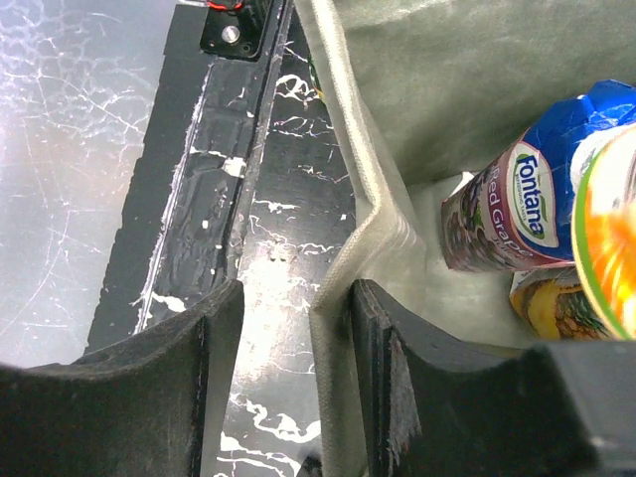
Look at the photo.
How far is the blue Fontana carton at 517,205 from me, looking through this camera? (in cm) Answer in a sentence. It's about 20.7 cm away.
please estimate depth for the surface at 512,96
(in cm) Tell me briefly. Estimated at 24.1 cm.
Estimate, in the real 3D scene, the distance from the blue Fontana carton at 517,205 to the surface at 441,72. (in cm) Tell me briefly. Somewhere around 8.4 cm.
Compute the depth difference, the surface at 539,225 minus the surface at 373,325. (in cm) Tell me briefly. About 9.0 cm further away.
